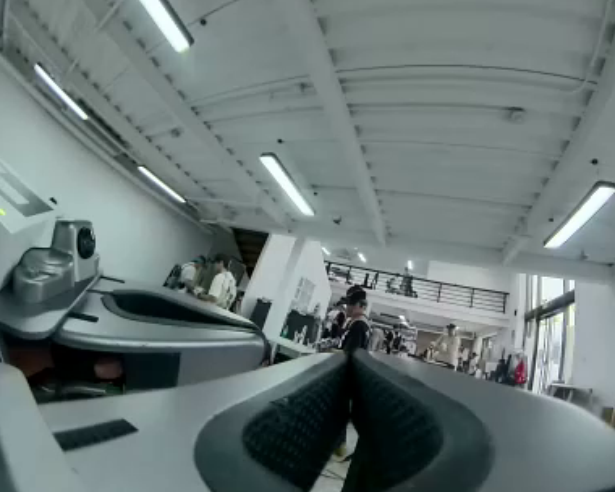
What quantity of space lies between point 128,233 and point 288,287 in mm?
3675

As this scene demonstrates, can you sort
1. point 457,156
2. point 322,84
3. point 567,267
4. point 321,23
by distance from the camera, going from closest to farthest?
point 321,23 → point 322,84 → point 457,156 → point 567,267

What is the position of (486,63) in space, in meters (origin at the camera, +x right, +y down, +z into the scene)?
(1.172, -1.244, 1.117)

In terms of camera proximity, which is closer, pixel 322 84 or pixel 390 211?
pixel 322 84

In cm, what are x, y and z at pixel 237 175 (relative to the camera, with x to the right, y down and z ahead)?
(-114.2, -110.3, 381.2)

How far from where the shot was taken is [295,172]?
10.986 ft

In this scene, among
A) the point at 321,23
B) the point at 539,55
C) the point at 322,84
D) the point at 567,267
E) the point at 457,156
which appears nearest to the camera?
the point at 539,55

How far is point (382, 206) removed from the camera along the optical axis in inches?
131.83

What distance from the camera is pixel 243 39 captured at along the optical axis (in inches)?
66.33

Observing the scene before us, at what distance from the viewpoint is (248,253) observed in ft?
19.27

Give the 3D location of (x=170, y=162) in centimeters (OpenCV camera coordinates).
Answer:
(-268.8, -155.0, 440.5)

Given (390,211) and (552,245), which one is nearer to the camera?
(552,245)

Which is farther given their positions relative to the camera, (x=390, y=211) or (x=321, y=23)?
(x=390, y=211)

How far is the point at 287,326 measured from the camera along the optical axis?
4573 millimetres

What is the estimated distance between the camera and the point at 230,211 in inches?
215.01

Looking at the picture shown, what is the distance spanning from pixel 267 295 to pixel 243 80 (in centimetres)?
404.7

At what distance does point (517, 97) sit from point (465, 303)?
18.812 ft

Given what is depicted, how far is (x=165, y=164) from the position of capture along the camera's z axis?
4486mm

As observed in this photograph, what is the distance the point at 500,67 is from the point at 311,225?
398.4 cm

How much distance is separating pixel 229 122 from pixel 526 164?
10.954 ft

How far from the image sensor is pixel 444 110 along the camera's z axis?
1.61 meters

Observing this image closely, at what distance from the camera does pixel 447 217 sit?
2.99m

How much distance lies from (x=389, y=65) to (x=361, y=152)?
1029 millimetres
